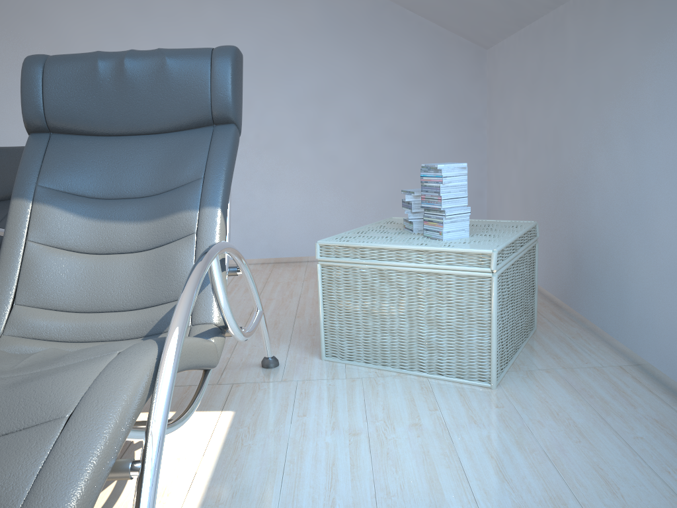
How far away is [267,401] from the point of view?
2.11m

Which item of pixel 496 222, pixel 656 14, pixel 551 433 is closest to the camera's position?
pixel 551 433

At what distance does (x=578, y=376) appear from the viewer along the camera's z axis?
7.19 feet

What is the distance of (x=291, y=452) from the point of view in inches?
69.0

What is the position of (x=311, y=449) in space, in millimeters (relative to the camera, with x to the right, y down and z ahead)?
(-80, 587, 1762)

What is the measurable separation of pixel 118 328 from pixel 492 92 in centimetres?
331

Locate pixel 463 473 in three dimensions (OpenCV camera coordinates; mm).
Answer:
(342, 598, 1601)

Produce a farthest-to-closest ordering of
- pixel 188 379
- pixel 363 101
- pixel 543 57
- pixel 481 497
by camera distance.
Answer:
pixel 363 101 > pixel 543 57 > pixel 188 379 > pixel 481 497

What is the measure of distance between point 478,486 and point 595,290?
55.5 inches

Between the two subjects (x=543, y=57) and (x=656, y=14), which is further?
(x=543, y=57)

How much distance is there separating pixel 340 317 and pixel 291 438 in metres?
0.67

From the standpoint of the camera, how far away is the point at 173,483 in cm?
162

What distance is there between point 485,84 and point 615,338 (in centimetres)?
244

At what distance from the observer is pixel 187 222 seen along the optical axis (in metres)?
1.79

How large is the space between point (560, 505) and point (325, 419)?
0.78 m

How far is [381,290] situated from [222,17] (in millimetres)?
2839

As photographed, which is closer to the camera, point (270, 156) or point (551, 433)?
point (551, 433)

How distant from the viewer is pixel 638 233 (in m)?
2.22

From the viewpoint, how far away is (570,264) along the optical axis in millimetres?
2886

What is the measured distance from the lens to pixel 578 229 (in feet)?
9.09

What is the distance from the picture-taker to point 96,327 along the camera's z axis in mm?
1670

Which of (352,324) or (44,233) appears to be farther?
(352,324)

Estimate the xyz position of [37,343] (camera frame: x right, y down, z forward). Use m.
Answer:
(-0.83, 0.25, 1.62)
